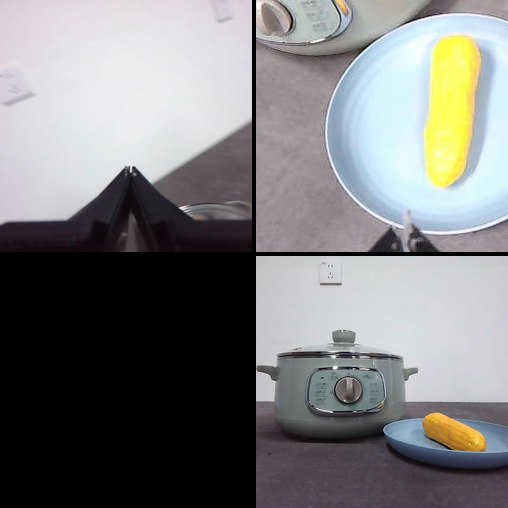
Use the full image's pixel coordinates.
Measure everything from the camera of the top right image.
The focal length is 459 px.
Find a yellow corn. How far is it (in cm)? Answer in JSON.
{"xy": [451, 108], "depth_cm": 35.5}
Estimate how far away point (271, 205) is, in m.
0.392
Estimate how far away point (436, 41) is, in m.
0.417
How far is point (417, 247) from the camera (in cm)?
11.3
